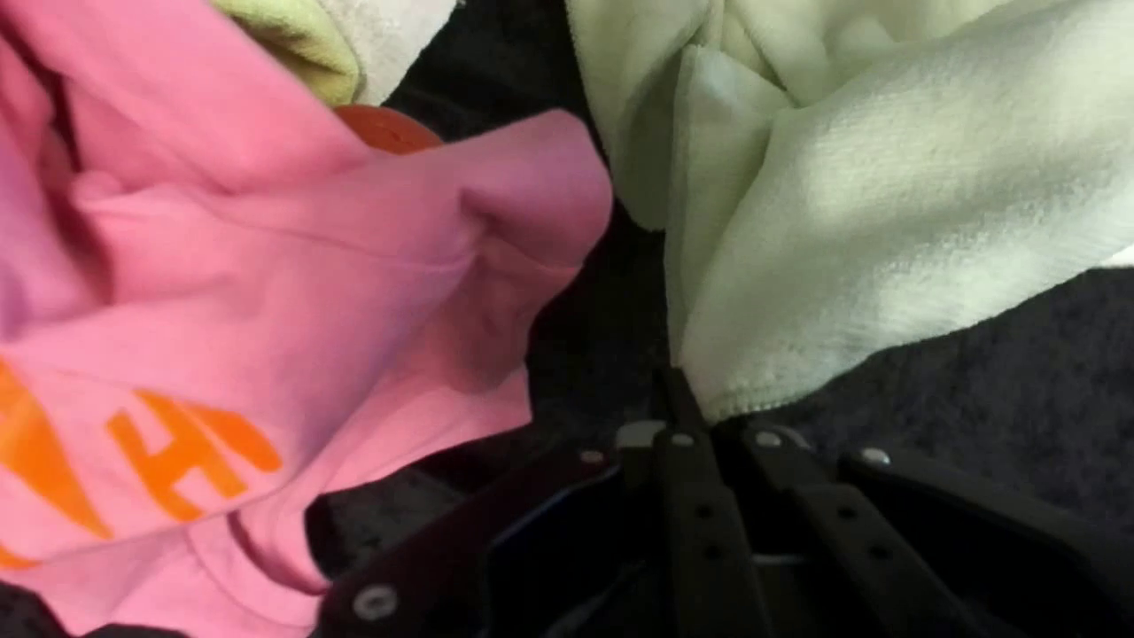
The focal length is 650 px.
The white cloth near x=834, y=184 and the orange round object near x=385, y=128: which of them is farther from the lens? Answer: orange round object
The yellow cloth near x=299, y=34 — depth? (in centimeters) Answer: 21.8
